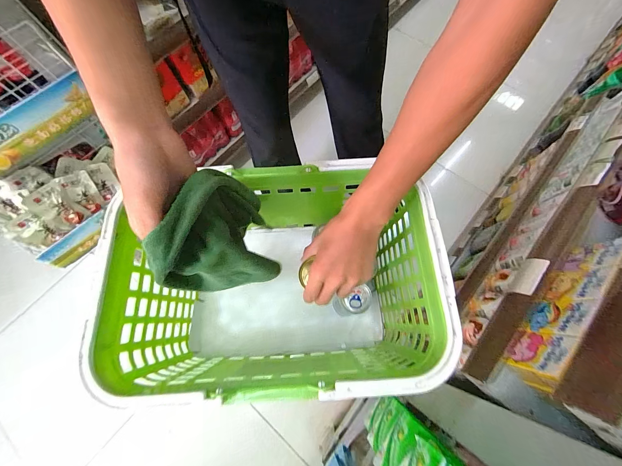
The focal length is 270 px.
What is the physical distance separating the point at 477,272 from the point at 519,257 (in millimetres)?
123

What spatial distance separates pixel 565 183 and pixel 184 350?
2.741 feet

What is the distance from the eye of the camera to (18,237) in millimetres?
624

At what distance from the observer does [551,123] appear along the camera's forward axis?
1.061 metres

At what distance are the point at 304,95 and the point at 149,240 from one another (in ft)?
4.000

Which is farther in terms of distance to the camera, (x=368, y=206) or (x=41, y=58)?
(x=41, y=58)

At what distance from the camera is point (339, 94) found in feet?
2.158

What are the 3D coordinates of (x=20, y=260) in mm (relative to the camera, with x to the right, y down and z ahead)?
(-1271, 121, 1160)

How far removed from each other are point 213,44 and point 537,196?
0.765 metres

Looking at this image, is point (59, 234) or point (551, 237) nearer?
point (551, 237)

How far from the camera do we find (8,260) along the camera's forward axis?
115.5 cm

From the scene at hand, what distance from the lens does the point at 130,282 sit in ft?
1.209

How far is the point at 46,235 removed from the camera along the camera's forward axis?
2.125 feet

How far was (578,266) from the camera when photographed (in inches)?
13.23

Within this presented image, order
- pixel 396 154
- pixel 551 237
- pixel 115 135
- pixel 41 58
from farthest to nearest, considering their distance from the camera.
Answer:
pixel 41 58, pixel 551 237, pixel 396 154, pixel 115 135

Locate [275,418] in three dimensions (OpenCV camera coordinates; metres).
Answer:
(-0.122, 0.647, 0.924)

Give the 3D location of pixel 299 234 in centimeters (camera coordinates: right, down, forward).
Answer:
(-2.4, 0.3, 56.6)

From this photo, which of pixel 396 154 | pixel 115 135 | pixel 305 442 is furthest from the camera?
pixel 305 442

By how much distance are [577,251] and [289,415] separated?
0.957m

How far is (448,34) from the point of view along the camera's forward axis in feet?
0.801

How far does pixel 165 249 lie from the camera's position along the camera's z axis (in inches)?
8.67

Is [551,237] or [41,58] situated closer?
[551,237]

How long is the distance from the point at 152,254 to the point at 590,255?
495 millimetres
